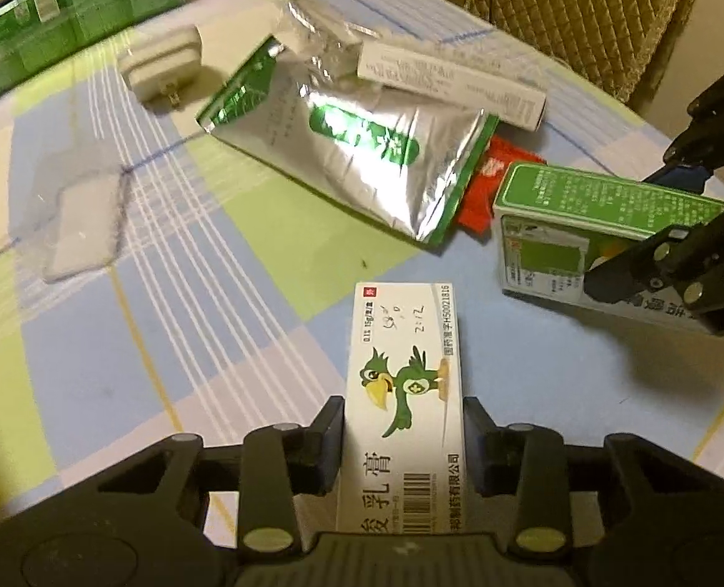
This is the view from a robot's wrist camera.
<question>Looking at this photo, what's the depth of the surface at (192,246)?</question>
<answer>roughly 25.3 cm</answer>
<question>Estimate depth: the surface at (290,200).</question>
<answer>roughly 26.9 cm</answer>
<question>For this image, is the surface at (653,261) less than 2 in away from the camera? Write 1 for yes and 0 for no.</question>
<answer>0</answer>
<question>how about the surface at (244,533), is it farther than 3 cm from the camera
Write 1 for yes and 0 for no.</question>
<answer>1</answer>
